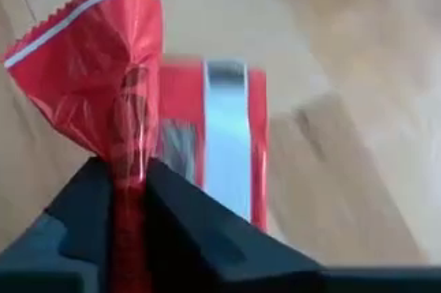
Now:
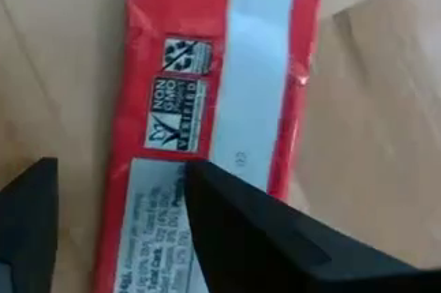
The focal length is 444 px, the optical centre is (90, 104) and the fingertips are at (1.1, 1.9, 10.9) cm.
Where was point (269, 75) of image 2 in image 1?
[239, 150]
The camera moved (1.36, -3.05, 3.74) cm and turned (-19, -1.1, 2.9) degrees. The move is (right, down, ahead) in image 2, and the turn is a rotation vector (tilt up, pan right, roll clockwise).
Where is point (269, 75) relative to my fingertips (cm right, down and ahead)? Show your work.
Match in image 1: (239, 150)
Lens distortion: small
Corrected for the turn = (239, 150) rotated by (19, 1.1, -2.9) degrees = (251, -8)
Disparity in y = -8 - 75 = -83 px
Pixels from centre = -8 - 104 = -112 px
Depth = (focal length · move down - pixels from centre · move ahead) / disparity = (444 · (-3.05) - (-112) · 3.74) / (-83) = (-1354.2 - (-418.88)) / (-83) = -935.32 / (-83) = 11.3 cm
Right of the camera = (x - centre x) · depth / focal length = (269 - 90) · 11.3 / 444 = 4.6 cm
Down from the camera = (y - centre y) · depth / focal length = (75 - 104) · 11.3 / 444 = -0.7 cm
From the fingertips = (right, down, depth) - fingertips = (4.6, -0.7, 11.3) - (1.1, 1.9, 10.9) = (3.5, -2.6, 0.4) cm
Between the fingers? no
